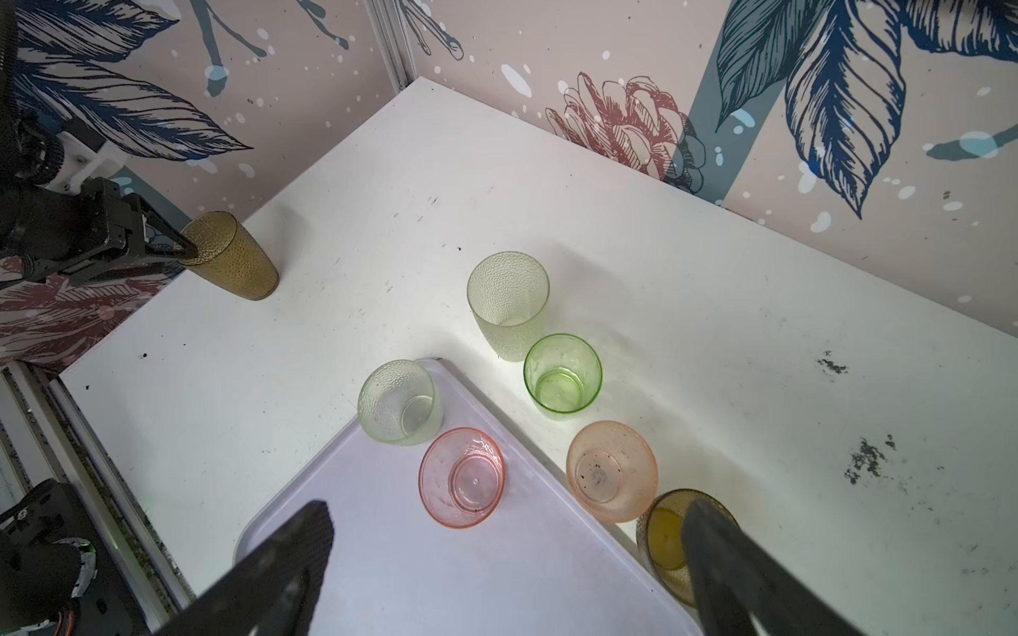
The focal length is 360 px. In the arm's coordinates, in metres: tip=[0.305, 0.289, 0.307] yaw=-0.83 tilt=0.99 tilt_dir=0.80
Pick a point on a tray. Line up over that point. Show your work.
Tray: pixel (532, 573)
Where the gripper would land: (534, 526)
Offset right in the picture: about -0.005 m
Offset up in the picture: about -0.035 m
Picture right, in the arm's axes = (cos(yaw), sin(yaw)) = (cos(-0.83), sin(-0.83)) = (0.675, -0.738)
Picture up, in the arm's axes = (-sin(yaw), cos(yaw)) = (0.738, 0.675)
Move = offset right * picture right + offset up * picture up = -0.005 * (0.675, -0.738) + (-0.035) * (0.738, 0.675) = (-0.029, -0.020) m
New position = tip + move = (0.305, 0.289) + (-0.029, -0.020) = (0.276, 0.269) m
Length of the move = sqrt((-0.029)^2 + (-0.020)^2) = 0.035 m
Lined up before the move (within 0.02 m)? 0.035 >= 0.02, so no
